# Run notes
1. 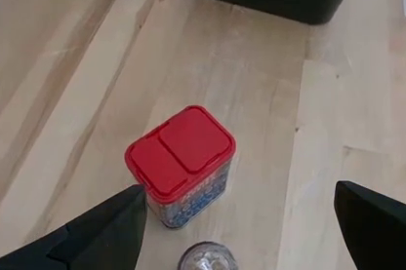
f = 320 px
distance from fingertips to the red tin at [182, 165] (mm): 92
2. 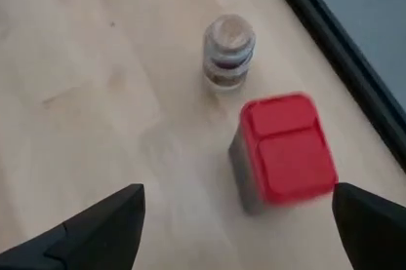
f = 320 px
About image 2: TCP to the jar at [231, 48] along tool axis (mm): 145
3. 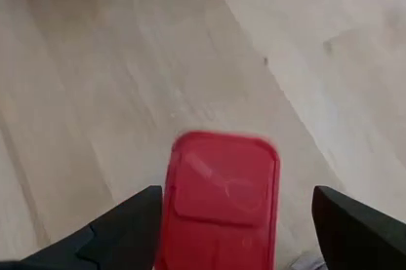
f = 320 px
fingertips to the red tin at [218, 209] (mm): 20
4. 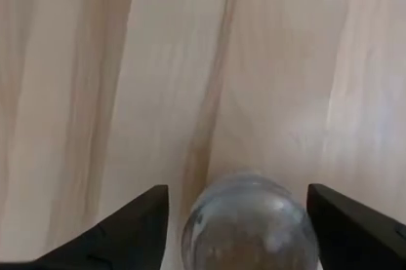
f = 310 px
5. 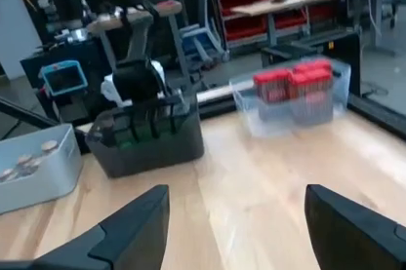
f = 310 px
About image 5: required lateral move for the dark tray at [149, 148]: left
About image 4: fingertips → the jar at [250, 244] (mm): 24
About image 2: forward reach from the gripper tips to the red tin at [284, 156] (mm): 73
